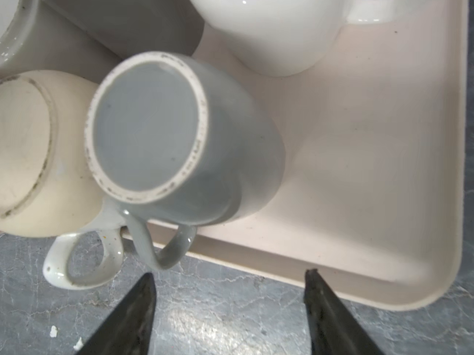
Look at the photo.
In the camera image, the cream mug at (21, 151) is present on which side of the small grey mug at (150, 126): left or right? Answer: left
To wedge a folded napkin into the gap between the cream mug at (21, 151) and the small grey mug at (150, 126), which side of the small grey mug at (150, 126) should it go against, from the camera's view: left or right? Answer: left
